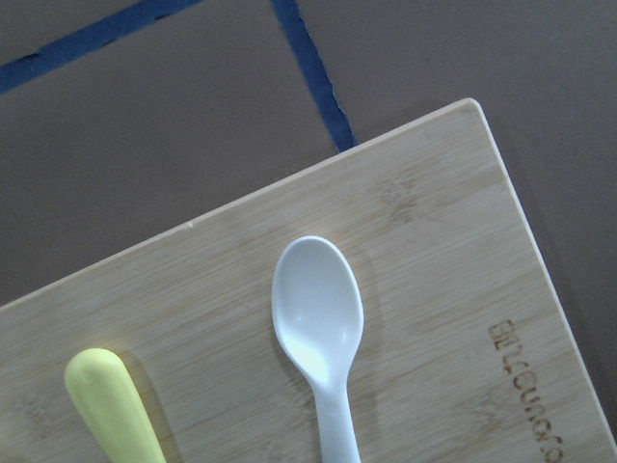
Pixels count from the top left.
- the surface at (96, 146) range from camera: 18.0cm
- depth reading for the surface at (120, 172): 18.1cm
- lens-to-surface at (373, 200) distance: 17.1cm
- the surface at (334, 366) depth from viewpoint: 16.7cm
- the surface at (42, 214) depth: 18.1cm
